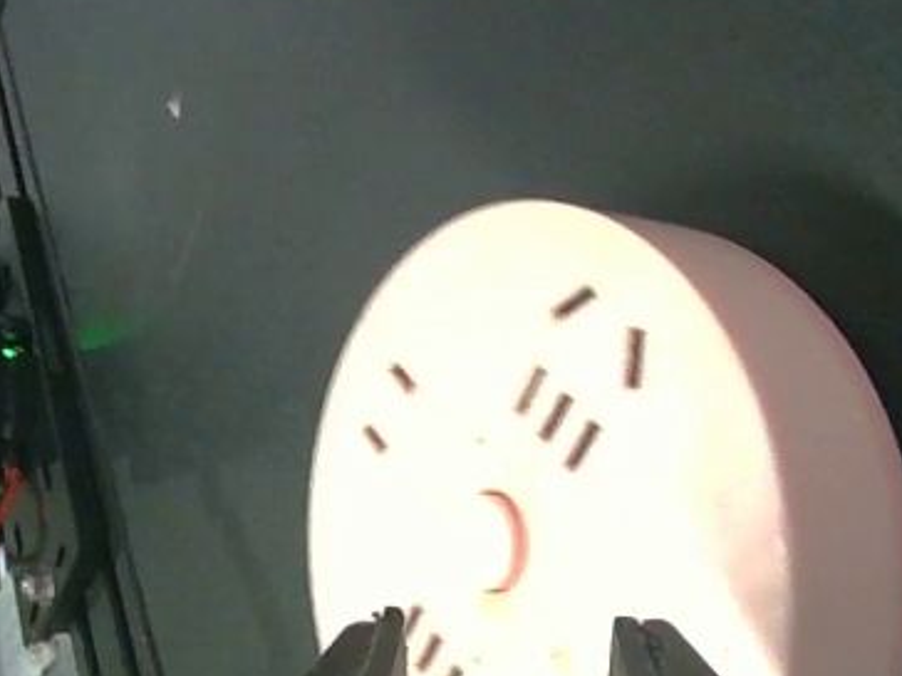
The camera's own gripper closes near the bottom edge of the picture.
Prompt: Hey, is the round socket at column 615, row 528 within 0.067 m of your fingertips right now?
Response: Yep.

